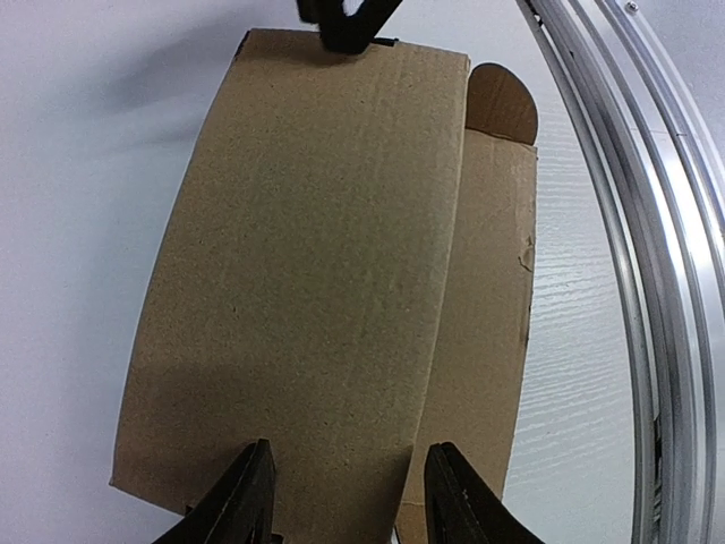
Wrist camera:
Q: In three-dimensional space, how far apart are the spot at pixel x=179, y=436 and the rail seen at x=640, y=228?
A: About 23.8 cm apart.
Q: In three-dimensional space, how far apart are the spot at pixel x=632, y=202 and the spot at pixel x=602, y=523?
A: About 17.6 cm apart.
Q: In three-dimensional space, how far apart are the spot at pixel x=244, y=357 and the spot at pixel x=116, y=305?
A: About 10.2 cm apart.
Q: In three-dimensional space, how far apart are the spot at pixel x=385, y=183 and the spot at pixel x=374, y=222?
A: About 1.3 cm apart.
